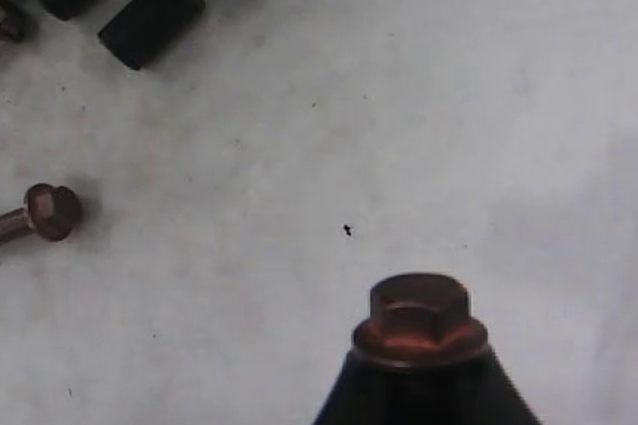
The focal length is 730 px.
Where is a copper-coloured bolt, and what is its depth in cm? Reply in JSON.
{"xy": [423, 327], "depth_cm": 10.2}
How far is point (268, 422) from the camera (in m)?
0.234
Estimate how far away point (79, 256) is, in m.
0.251
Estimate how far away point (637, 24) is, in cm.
23.0
